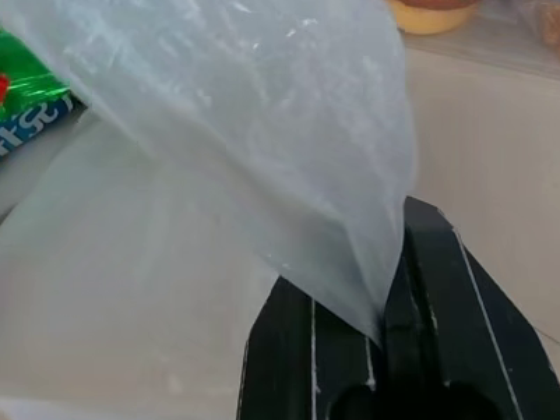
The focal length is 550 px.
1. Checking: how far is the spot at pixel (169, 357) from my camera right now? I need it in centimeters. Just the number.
16.7
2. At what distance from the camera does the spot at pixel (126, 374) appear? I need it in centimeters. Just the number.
16.5
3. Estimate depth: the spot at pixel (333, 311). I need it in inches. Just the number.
2.5
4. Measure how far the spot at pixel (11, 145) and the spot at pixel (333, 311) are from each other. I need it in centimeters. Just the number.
17.9
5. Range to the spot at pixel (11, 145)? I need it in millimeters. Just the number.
205
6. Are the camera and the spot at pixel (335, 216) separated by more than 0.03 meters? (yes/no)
Yes.
